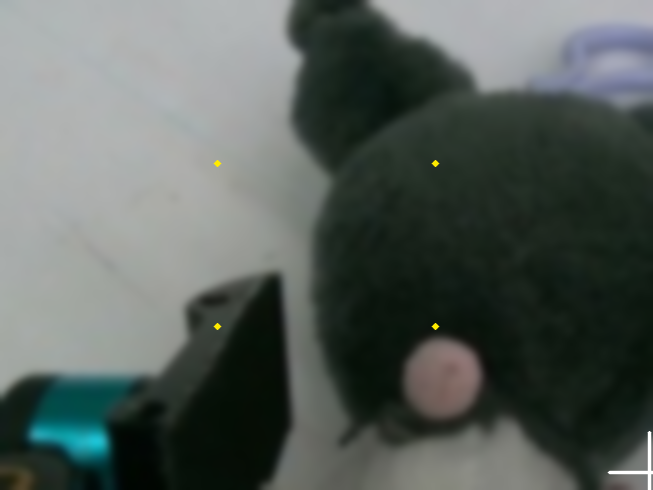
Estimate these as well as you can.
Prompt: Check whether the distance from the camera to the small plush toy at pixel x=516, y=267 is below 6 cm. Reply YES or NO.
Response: NO

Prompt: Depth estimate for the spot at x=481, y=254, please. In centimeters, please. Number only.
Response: 9.2

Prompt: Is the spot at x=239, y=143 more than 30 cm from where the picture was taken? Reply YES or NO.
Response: NO

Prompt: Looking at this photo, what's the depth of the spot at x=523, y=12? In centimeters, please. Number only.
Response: 17.2

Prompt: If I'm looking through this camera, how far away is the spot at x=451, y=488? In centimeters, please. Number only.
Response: 8.3

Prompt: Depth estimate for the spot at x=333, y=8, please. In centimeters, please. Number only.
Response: 13.9

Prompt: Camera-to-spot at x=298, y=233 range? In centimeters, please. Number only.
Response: 16.1

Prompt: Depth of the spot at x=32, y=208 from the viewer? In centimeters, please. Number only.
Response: 18.1

